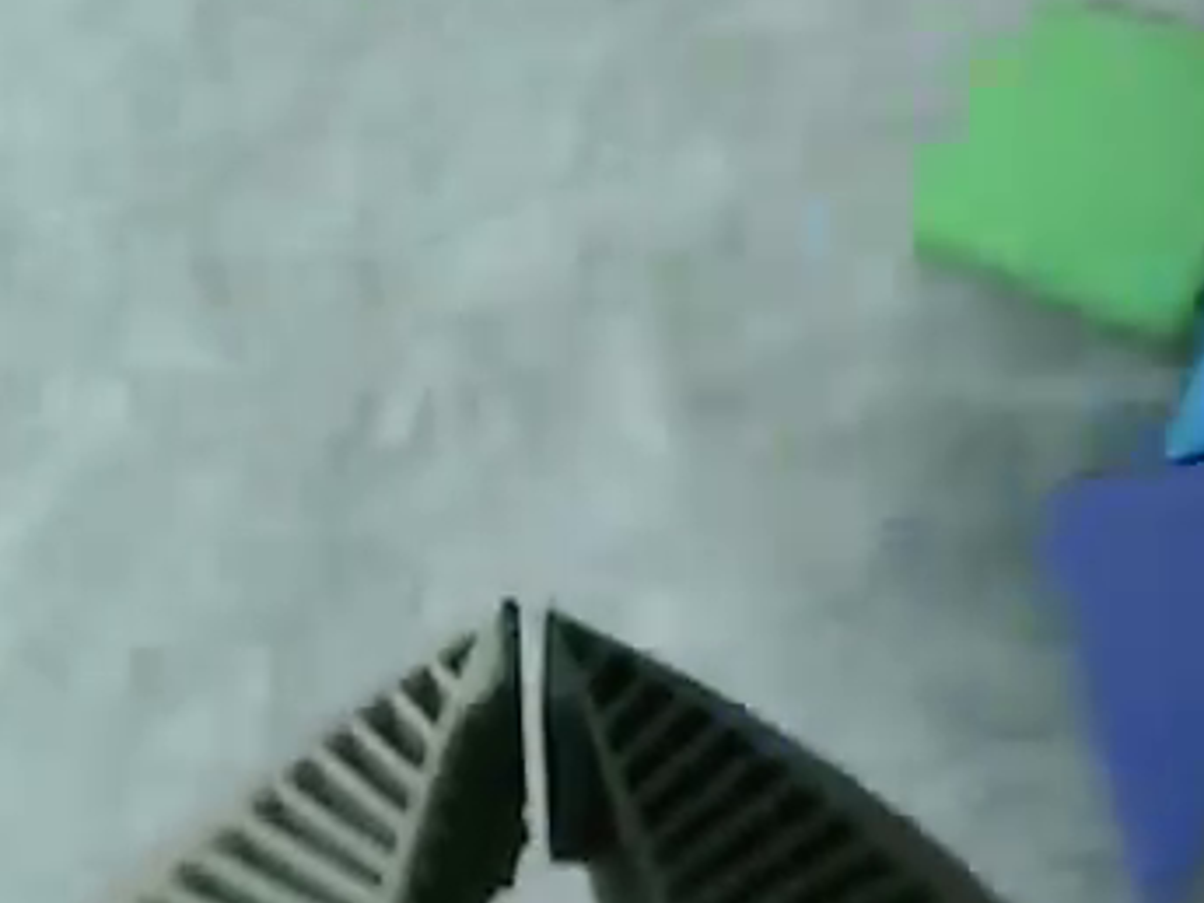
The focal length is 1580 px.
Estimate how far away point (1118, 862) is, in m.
0.178
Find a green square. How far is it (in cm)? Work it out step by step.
Location: (1097, 176)
Endpoints: (1038, 292), (1157, 19)
Size in pixels = sqrt((1157 - 1038)^2 + (292 - 19)^2) = 298 px
Physical size: about 3.5 cm
Distance = focal length * physical size / size in pixels = 1580 * 3.5 / 298 = 18.6 cm
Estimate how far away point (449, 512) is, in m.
0.214
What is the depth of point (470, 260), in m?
0.223
